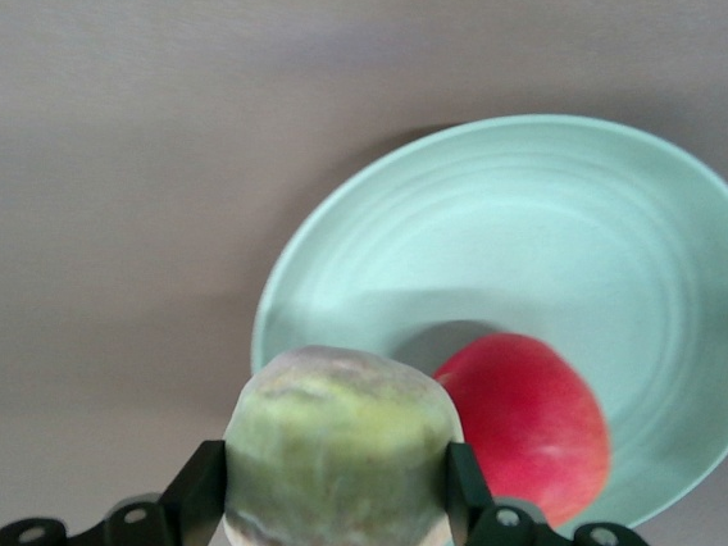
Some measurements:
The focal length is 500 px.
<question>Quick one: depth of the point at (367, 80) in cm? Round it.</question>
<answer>20</answer>
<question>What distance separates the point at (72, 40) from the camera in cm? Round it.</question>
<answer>20</answer>
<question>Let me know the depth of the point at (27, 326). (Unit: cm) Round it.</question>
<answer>25</answer>
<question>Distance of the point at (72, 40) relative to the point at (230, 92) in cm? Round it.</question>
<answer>6</answer>
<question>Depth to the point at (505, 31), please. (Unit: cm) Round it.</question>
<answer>19</answer>
